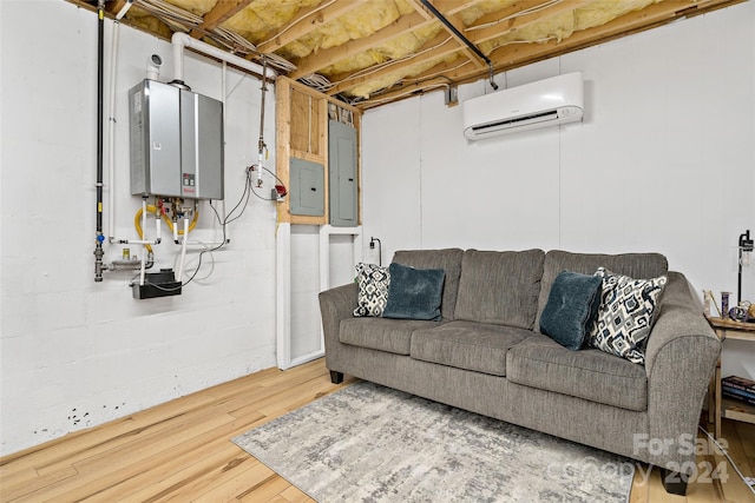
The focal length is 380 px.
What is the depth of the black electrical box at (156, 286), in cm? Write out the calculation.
Edge pixels: (132, 288), (181, 281)
True span ≈ 32.0 cm
Apparent span = √((181 − 132)² + (288 − 281)²) = 49 px
Depth = focal length × true span / apparent span = 380 × 32.0 / 49 = 248.2 cm
